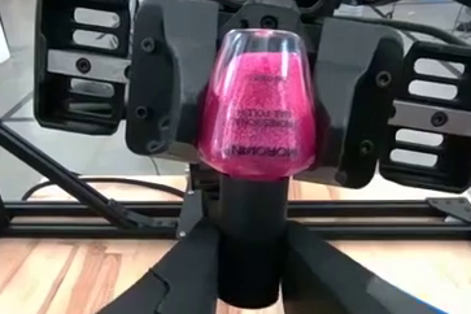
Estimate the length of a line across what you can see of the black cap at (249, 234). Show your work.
True span ≈ 2.9 cm
Edge pixels: (245, 308), (252, 181)
Apparent span = √((252 - 245)² + (308 - 181)²) = 127 px
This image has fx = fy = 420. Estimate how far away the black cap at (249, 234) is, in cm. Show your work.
Depth = focal length × true span / apparent span = 420 × 2.9 / 127 = 9.6 cm
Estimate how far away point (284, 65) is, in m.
0.09
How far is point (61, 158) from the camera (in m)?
2.52
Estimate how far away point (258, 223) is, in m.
0.09
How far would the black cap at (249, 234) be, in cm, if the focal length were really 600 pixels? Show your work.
Depth = focal length × true span / apparent span = 600 × 2.9 / 127 = 13.7 cm
